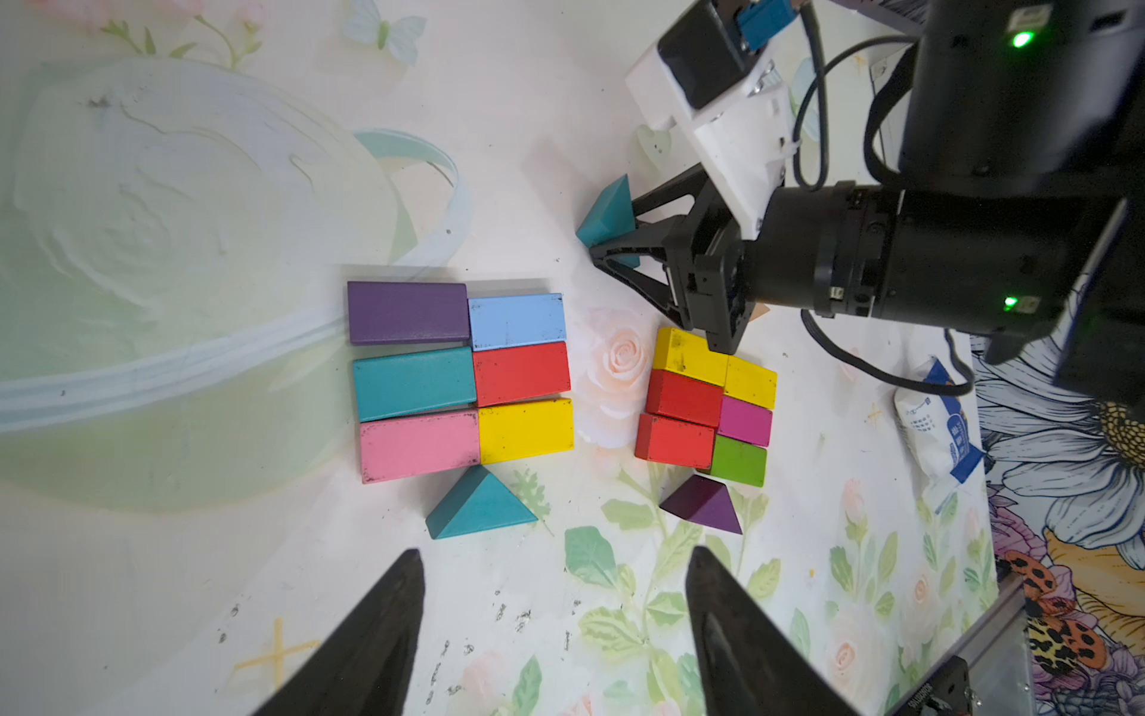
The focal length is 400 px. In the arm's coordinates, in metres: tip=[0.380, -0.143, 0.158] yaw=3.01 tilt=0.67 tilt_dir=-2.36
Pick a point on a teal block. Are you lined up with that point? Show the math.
Teal block: pixel (479, 505)
Going straight down, the gripper lands at: (451, 457)
Gap right in the picture: about 0.012 m
Gap up in the picture: about -0.023 m
Picture right, in the arm's axes = (cos(yaw), sin(yaw)) = (cos(3.01), sin(3.01)) = (-0.991, 0.131)
Picture up, in the arm's axes = (-sin(yaw), cos(yaw)) = (-0.131, -0.991)
Move = gap right * picture right + gap up * picture up = 0.012 * (-0.991, 0.131) + (-0.023) * (-0.131, -0.991) = (-0.009, 0.024) m
New position = tip + move = (0.380, -0.143) + (-0.009, 0.024) = (0.371, -0.119) m
Length of the move = sqrt((-0.009)^2 + 0.024^2) = 0.026 m
Lined up (within 0.02 m)? 0.026 >= 0.02, so no
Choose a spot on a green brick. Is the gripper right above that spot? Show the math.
Green brick: pixel (737, 458)
Going straight down, the gripper lands at: (451, 457)
Gap right in the picture: about 0.221 m
Gap up in the picture: about -0.023 m
Picture right, in the arm's axes = (cos(yaw), sin(yaw)) = (cos(3.01), sin(3.01)) = (-0.991, 0.131)
Picture up, in the arm's axes = (-sin(yaw), cos(yaw)) = (-0.131, -0.991)
Move = gap right * picture right + gap up * picture up = 0.221 * (-0.991, 0.131) + (-0.023) * (-0.131, -0.991) = (-0.216, 0.052) m
New position = tip + move = (0.380, -0.143) + (-0.216, 0.052) = (0.164, -0.091) m
Length of the move = sqrt((-0.216)^2 + 0.052^2) = 0.222 m
Lined up (within 0.02 m)? 0.222 >= 0.02, so no
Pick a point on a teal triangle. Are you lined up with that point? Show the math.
Teal triangle: pixel (610, 219)
Going straight down, the gripper lands at: (451, 457)
Gap right in the picture: about 0.101 m
Gap up in the picture: about 0.135 m
Picture right, in the arm's axes = (cos(yaw), sin(yaw)) = (cos(3.01), sin(3.01)) = (-0.991, 0.131)
Picture up, in the arm's axes = (-sin(yaw), cos(yaw)) = (-0.131, -0.991)
Move = gap right * picture right + gap up * picture up = 0.101 * (-0.991, 0.131) + 0.135 * (-0.131, -0.991) = (-0.118, -0.121) m
New position = tip + move = (0.380, -0.143) + (-0.118, -0.121) = (0.262, -0.264) m
Length of the move = sqrt((-0.118)^2 + (-0.121)^2) = 0.169 m
Lined up (within 0.02 m)? 0.169 >= 0.02, so no
